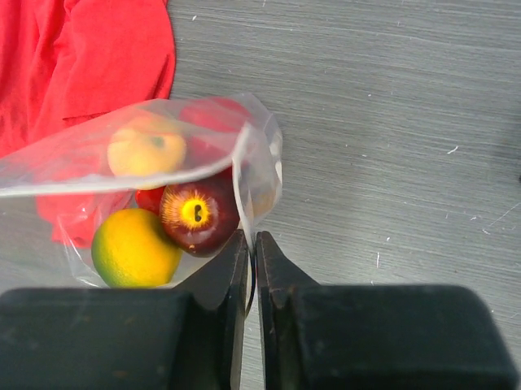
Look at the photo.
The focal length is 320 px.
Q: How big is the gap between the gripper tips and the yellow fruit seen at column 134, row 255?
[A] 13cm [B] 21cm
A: A
